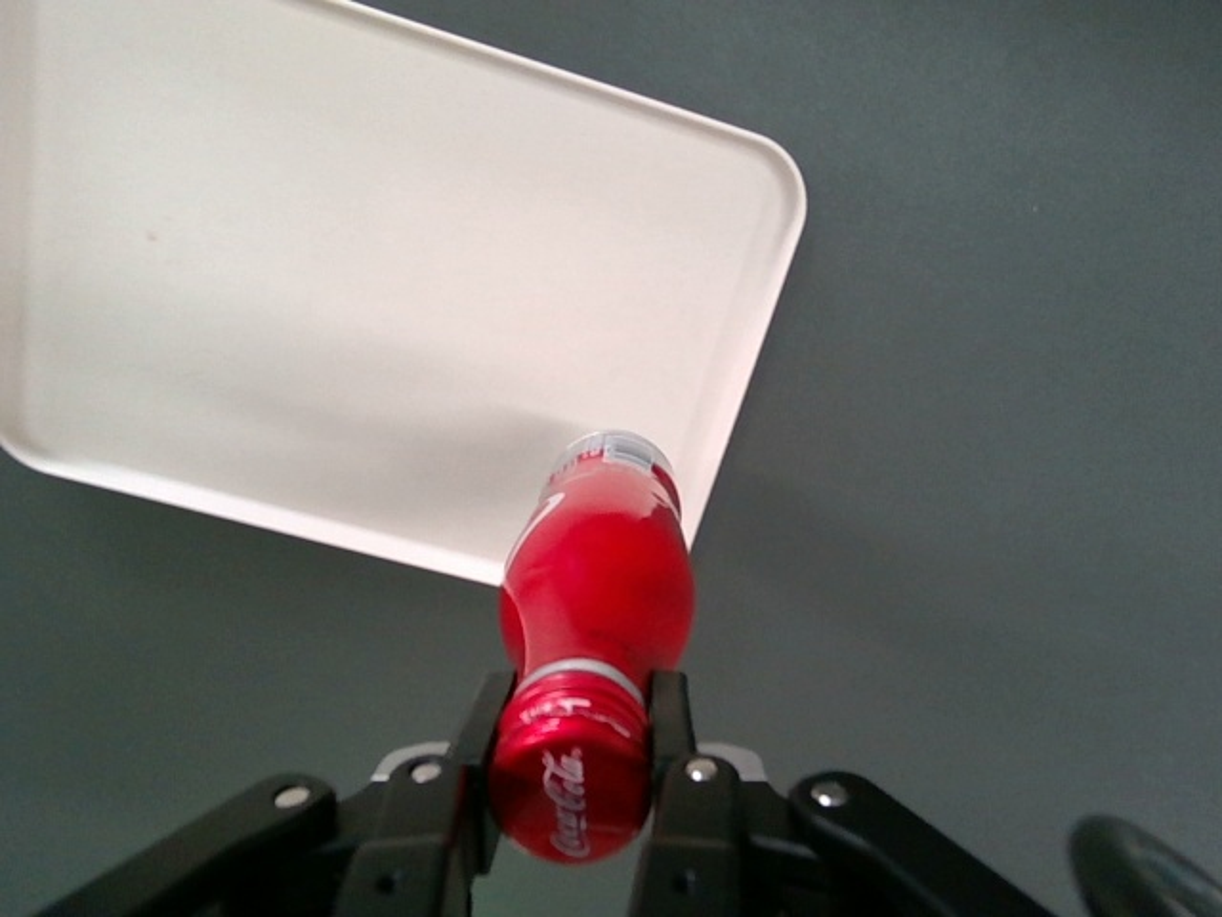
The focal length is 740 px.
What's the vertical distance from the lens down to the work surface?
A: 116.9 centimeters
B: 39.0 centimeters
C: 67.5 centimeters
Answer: B
